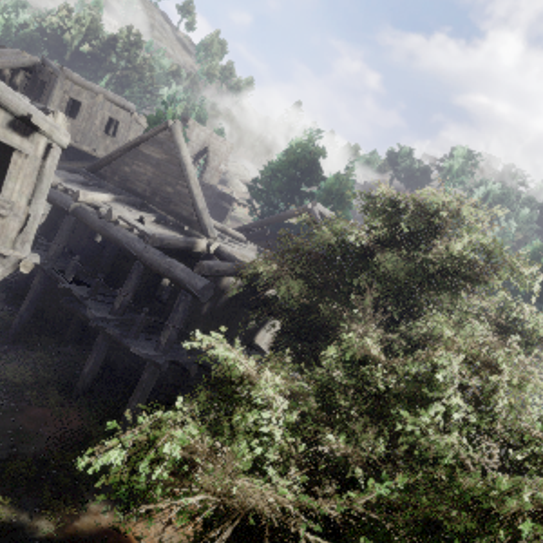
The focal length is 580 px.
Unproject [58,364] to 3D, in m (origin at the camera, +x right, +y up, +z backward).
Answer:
(-7.14, -3.16, -18.77)

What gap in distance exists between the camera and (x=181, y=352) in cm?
1619

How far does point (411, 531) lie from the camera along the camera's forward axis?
423 cm

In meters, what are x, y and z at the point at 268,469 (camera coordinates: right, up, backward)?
(-0.04, -1.96, -5.55)

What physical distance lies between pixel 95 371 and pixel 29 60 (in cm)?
1966

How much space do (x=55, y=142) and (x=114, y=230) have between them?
257 inches

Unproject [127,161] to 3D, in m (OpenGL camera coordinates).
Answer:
(-5.66, 4.16, -22.69)

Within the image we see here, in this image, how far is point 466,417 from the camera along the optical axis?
643cm

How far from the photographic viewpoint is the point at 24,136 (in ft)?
37.2

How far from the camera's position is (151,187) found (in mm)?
21395

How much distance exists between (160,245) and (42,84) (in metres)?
17.3

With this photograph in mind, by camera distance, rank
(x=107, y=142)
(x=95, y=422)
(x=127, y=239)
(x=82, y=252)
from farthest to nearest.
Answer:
(x=107, y=142), (x=82, y=252), (x=127, y=239), (x=95, y=422)

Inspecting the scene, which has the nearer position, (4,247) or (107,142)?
(4,247)

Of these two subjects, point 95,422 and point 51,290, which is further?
point 51,290

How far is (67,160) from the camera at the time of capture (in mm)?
31190

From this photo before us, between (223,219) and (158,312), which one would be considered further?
(223,219)

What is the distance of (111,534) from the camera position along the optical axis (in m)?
12.5

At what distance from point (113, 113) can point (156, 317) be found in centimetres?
1665

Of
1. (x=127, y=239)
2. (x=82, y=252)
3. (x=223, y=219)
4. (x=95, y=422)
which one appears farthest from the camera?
(x=223, y=219)

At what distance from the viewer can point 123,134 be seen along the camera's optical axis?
105 feet

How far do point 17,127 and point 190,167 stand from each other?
9464 millimetres

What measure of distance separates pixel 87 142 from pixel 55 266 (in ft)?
42.9

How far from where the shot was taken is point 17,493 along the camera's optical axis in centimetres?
1263
